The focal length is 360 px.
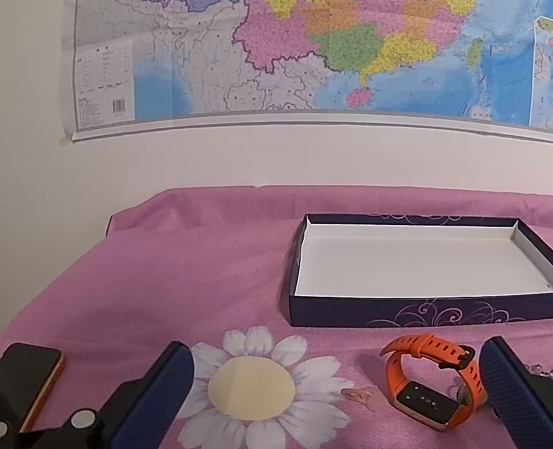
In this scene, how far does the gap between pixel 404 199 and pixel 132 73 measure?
0.48 m

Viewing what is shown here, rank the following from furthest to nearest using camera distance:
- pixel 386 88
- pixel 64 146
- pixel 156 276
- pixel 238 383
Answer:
pixel 64 146
pixel 386 88
pixel 156 276
pixel 238 383

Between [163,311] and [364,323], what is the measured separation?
18.9cm

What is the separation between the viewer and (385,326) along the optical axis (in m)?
0.29

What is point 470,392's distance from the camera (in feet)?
0.53

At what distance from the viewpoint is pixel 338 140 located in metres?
0.51

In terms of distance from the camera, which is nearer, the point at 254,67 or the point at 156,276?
the point at 156,276

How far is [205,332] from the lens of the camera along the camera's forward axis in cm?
29.7

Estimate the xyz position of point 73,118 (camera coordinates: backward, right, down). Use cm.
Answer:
(-55.8, -37.9, -19.3)

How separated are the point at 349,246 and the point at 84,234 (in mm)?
524

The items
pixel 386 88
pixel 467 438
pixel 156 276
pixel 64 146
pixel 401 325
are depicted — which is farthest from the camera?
pixel 64 146

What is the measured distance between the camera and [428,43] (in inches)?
16.91

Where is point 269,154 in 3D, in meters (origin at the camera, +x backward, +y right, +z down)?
(-0.532, -0.012, -0.105)

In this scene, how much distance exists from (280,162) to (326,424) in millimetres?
400

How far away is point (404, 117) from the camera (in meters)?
0.48

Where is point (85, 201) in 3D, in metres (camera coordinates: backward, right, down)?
(-0.616, -0.371, -0.048)

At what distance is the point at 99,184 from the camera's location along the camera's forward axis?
598mm

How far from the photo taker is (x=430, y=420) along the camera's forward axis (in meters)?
0.18

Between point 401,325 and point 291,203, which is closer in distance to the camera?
point 401,325

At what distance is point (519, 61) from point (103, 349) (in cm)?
64.2

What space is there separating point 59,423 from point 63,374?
0.05 meters

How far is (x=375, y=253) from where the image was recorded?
40.7 cm

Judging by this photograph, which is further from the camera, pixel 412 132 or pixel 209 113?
pixel 209 113
